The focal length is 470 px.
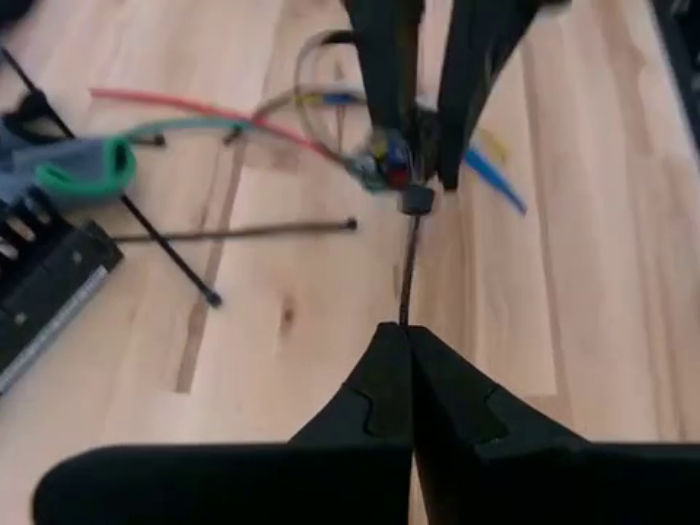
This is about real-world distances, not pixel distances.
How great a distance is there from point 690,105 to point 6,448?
561mm

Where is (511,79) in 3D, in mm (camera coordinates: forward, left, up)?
(409, -141, 160)

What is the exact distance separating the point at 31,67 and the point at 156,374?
28.6cm

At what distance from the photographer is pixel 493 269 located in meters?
0.325

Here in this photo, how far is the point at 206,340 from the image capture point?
0.294m

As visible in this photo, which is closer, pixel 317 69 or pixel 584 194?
pixel 584 194

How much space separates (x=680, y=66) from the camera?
42.4 cm

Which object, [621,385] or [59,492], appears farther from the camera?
[621,385]

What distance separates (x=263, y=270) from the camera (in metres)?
0.318

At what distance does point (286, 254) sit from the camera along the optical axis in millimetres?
324

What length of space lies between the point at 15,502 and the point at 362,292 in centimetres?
22.2

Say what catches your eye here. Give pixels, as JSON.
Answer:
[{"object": "ziptie", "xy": [407, 270]}]

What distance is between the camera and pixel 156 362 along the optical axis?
0.287m

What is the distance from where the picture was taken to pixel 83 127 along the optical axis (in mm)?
365

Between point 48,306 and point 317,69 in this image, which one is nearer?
point 48,306

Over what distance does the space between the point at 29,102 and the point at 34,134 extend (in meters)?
0.039

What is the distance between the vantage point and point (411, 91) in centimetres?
13.8

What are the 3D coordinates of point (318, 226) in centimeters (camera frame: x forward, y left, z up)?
(33.4, 2.2, 2.5)
